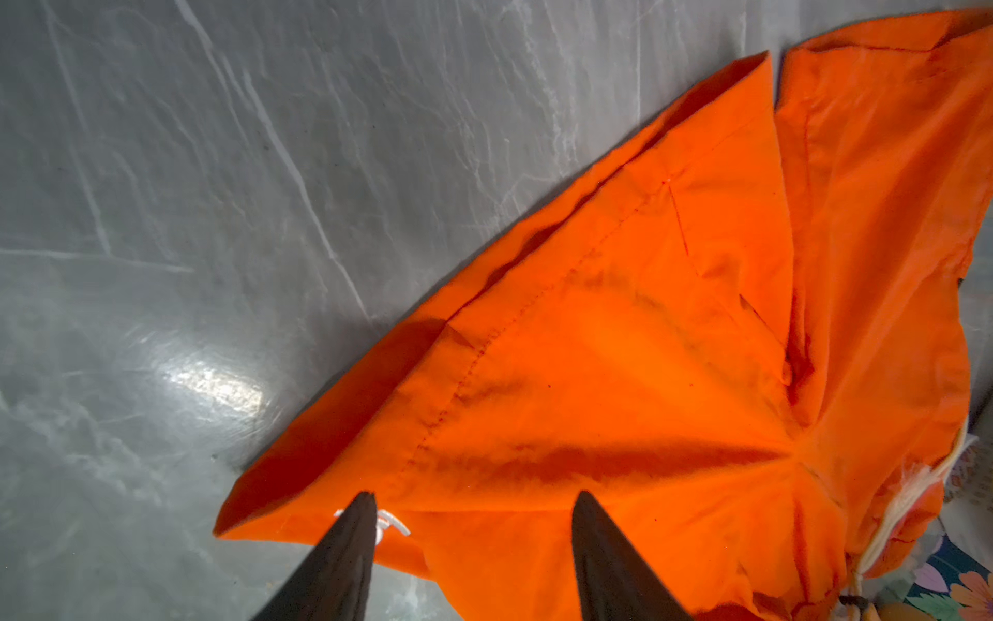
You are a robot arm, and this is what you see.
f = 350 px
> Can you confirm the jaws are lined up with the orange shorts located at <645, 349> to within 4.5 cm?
no
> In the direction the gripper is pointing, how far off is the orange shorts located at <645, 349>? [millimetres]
97
